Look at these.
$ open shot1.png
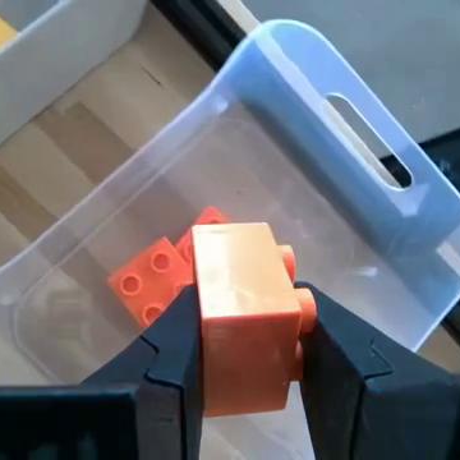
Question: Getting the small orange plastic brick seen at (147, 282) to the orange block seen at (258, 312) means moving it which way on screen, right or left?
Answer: right

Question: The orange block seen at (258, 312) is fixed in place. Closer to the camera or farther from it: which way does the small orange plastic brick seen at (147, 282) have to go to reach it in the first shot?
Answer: closer

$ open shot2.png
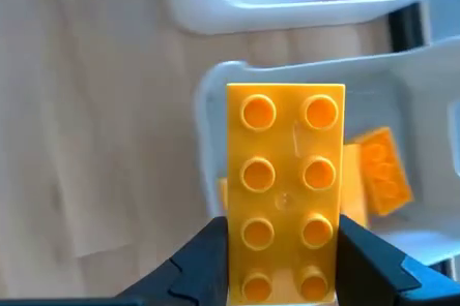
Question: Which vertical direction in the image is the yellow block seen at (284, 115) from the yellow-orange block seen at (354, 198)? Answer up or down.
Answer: up

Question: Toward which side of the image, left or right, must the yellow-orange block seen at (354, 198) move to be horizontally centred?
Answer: left

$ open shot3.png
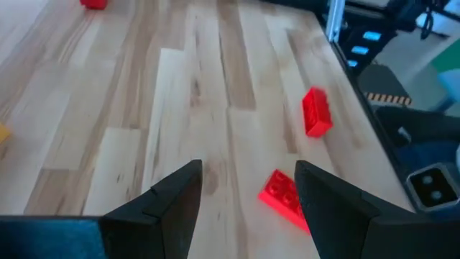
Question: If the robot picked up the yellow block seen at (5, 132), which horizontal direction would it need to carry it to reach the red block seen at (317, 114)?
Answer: right

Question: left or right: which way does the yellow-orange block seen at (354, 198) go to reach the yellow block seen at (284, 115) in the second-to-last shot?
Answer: left

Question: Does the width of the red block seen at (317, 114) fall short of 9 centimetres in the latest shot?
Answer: Yes

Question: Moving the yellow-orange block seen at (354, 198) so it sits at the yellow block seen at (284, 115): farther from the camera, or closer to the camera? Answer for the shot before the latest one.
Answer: closer

